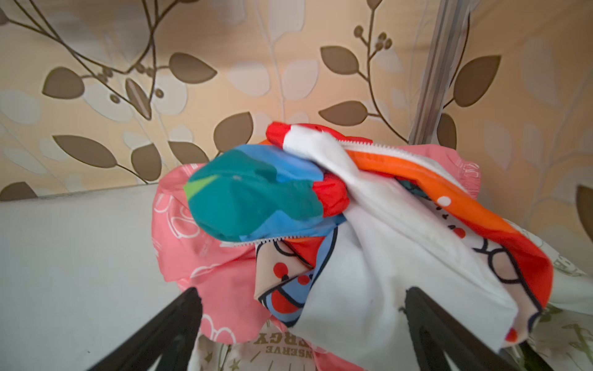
Operator: In terms of depth, which comes first from the camera: the spot at (x=193, y=255) or the spot at (x=363, y=48)?
Robot: the spot at (x=193, y=255)
Operator: Work out how far the spot at (x=200, y=66) is from the camera's viewpoint. Roughly is fine.
Robot: 389 millimetres
Operator: Please report the distance between the lens and the spot at (x=209, y=304). Roughly is fine.
Robot: 157 millimetres
